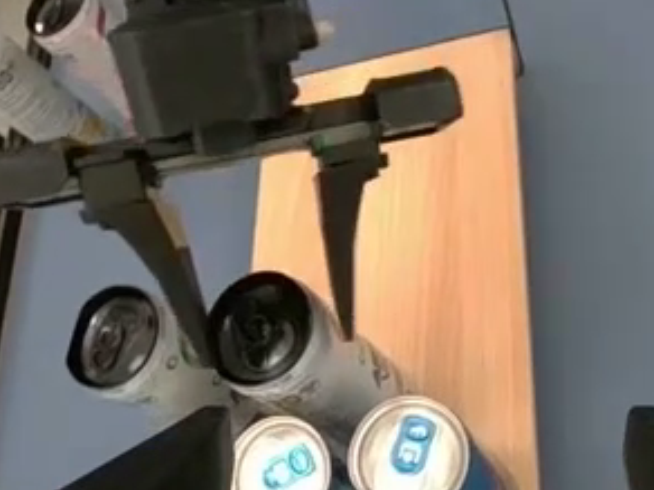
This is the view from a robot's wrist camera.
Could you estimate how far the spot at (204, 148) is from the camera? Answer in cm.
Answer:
It's roughly 26.6 cm from the lens.
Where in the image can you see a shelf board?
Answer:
(449, 240)
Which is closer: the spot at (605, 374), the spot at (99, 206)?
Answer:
The spot at (99, 206) is closer.
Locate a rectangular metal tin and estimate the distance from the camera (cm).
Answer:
No rectangular metal tin in view, so I can't say.
